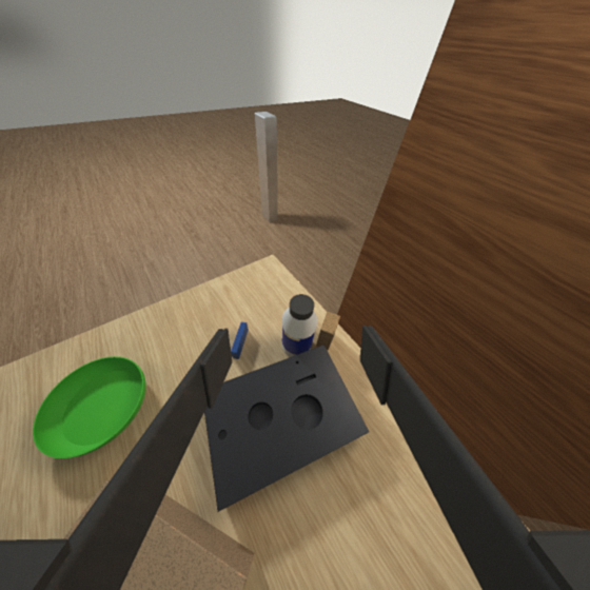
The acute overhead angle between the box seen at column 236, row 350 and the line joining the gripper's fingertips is 81°.
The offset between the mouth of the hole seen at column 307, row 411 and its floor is 15 millimetres.
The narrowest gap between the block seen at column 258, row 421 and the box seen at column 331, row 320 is 11 millimetres.
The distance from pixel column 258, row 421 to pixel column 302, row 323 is 126 millimetres.
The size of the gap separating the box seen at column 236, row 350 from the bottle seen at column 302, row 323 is 58 millimetres.
